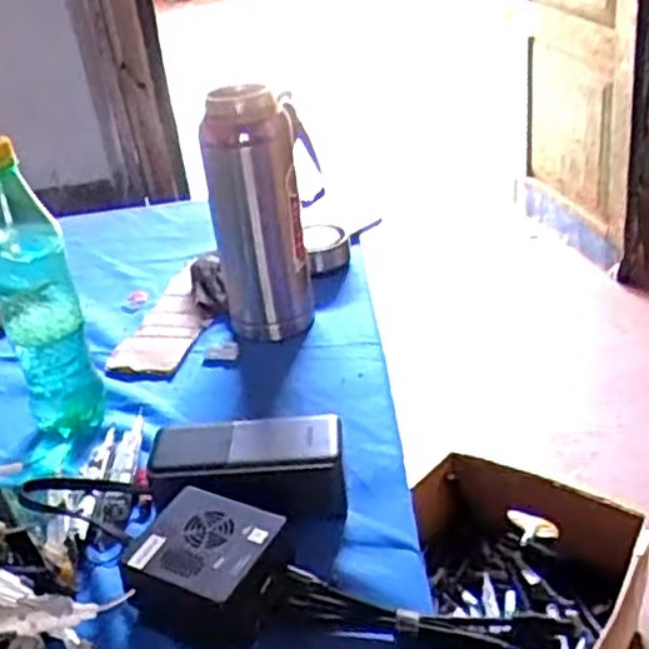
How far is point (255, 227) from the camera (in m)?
0.71
